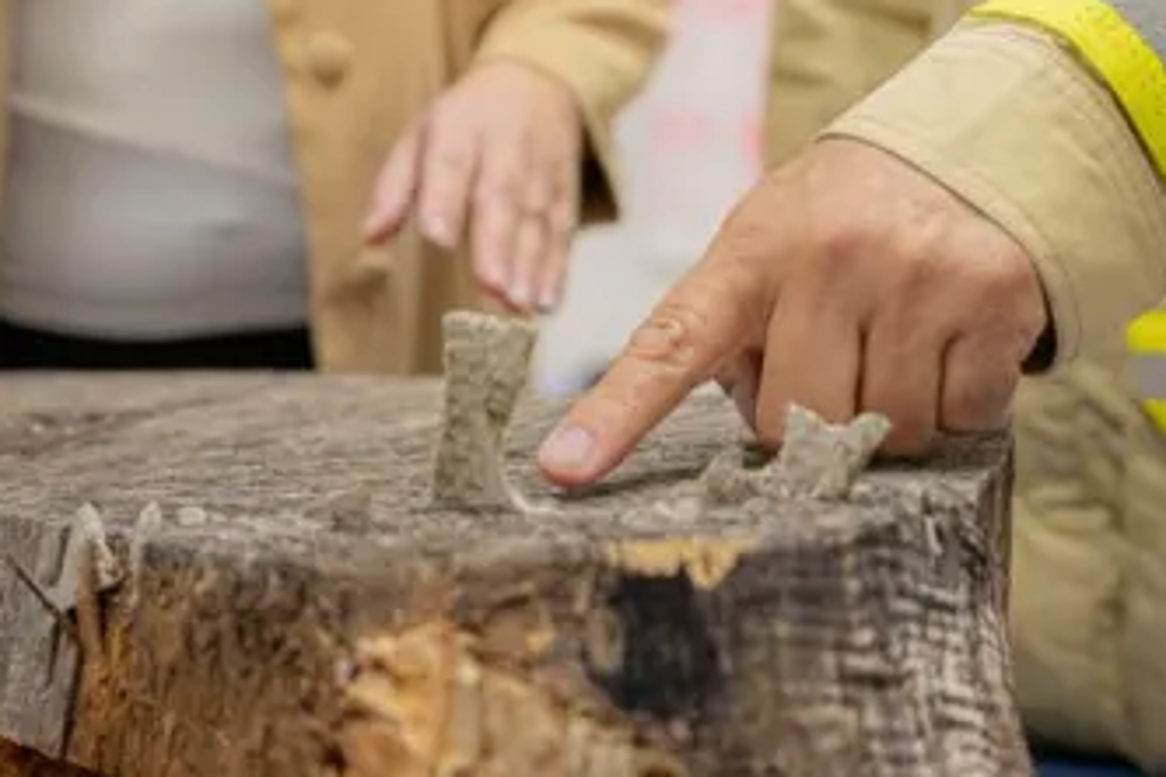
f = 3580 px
Operator: Not the pixel distance, the real one: how far is the stone fragment on wood at (481,411) from the jacket cuff at (1038,169)? In meters, please. No need to be exact.
Robot: 0.21
Operator: How long does the stone fragment on wood at (481,411) measure from end to end? In meters, please. No need to be exact.
Robot: 0.06
Operator: The jacket cuff at (1038,169) is how far from the camera? In meters, please. No need to be exact.
Robot: 1.23
